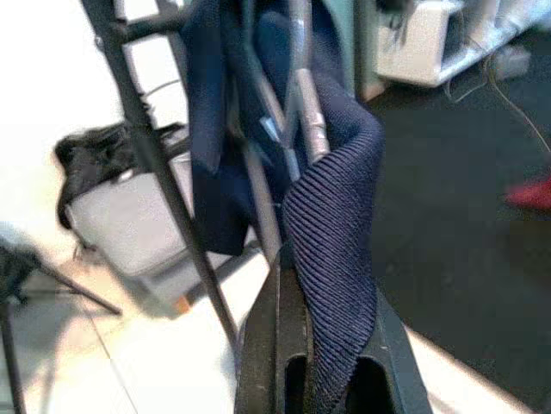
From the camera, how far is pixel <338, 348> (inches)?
2.5
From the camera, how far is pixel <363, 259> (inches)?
2.7
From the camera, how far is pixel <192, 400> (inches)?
32.8
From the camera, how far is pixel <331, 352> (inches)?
2.5
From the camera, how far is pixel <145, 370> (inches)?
35.5
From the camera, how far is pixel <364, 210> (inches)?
2.8
